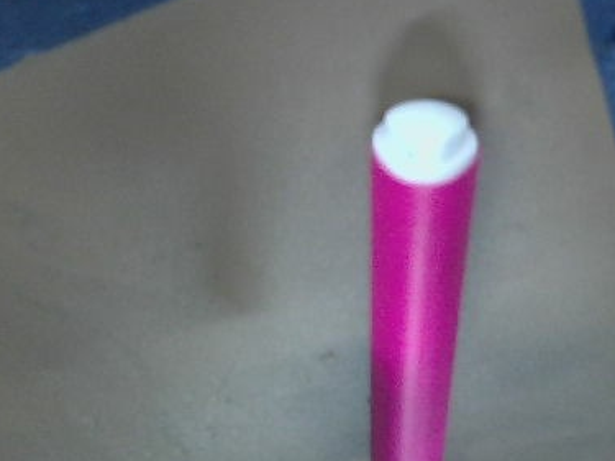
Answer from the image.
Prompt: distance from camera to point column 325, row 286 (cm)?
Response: The camera is 13.9 centimetres from point column 325, row 286.

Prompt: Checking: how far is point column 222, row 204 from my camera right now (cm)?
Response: 12.9 centimetres, roughly.

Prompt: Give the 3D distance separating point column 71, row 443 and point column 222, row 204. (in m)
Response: roughly 0.084 metres

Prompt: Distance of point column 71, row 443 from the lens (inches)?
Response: Somewhere near 7.1 inches.

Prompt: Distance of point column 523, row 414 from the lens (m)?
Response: Its depth is about 0.158 metres.

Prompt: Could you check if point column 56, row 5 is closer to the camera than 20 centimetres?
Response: Yes.

